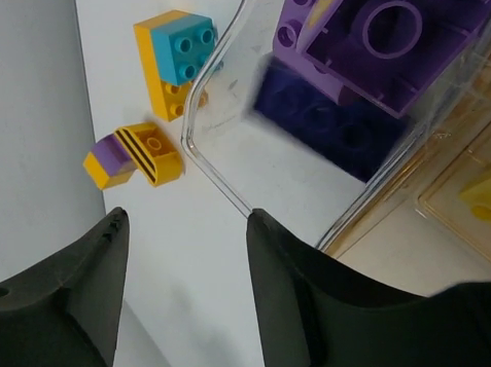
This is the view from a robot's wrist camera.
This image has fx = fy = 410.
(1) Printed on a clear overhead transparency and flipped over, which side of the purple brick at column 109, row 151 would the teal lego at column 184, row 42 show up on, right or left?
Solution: left
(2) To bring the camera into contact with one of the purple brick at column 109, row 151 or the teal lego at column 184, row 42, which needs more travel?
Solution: the purple brick
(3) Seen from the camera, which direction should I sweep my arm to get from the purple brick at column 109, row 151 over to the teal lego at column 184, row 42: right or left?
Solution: right
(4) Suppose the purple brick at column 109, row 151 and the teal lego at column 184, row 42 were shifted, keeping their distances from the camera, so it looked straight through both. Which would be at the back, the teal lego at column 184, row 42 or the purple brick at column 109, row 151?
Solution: the purple brick
